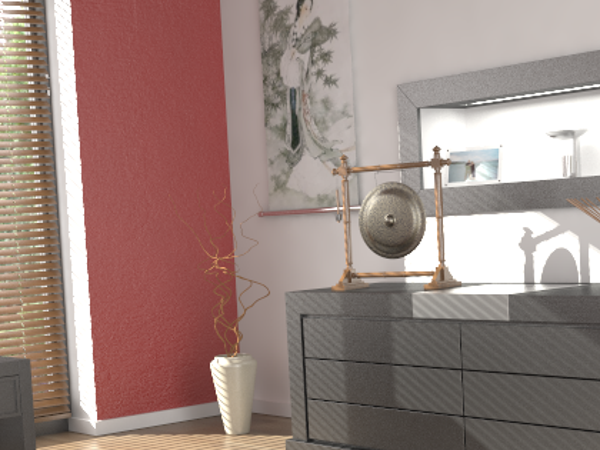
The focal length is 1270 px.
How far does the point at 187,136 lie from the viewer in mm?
5710

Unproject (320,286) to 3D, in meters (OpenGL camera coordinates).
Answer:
(0.09, -0.26, -5.43)

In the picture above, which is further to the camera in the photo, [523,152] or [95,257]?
[95,257]

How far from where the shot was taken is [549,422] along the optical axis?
3850 mm

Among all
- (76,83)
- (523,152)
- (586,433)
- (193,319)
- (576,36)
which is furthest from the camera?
(193,319)

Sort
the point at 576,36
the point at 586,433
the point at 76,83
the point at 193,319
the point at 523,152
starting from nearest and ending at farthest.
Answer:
1. the point at 586,433
2. the point at 576,36
3. the point at 523,152
4. the point at 76,83
5. the point at 193,319

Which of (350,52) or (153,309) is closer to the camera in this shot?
(350,52)

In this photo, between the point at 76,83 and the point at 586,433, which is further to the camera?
the point at 76,83

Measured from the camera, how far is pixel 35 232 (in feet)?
17.7

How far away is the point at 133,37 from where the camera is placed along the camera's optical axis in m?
5.54

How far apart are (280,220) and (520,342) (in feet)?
6.18

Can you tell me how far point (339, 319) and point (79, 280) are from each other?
4.56 ft

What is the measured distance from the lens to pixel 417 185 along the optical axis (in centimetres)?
496

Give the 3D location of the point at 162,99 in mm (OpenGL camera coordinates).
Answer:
(-612, 556, -5628)

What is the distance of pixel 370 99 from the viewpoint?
5.16 meters

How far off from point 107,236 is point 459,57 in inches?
65.7

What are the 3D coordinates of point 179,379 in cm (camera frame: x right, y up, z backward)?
(-54, -69, -563)

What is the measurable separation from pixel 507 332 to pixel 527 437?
1.07ft

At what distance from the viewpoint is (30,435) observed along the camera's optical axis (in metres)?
4.52

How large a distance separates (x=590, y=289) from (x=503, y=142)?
1116 millimetres

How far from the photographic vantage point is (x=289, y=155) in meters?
5.52

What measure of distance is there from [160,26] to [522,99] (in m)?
1.68

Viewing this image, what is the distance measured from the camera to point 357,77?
521 centimetres
